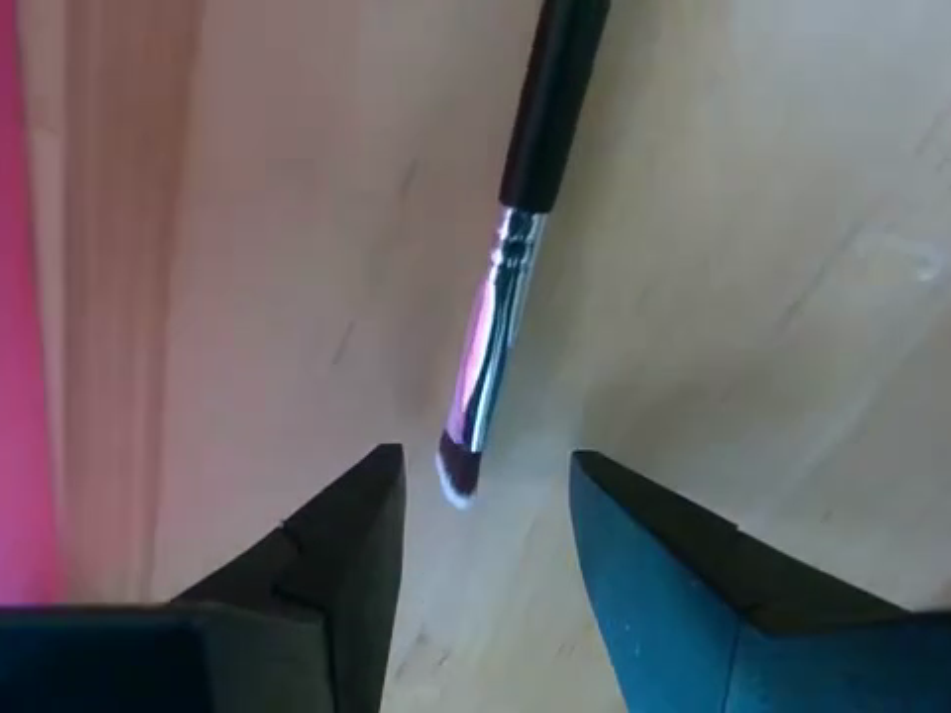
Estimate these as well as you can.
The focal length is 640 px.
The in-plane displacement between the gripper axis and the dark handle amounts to 5 mm right and 56 mm up.
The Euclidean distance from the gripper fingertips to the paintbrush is 24 mm.
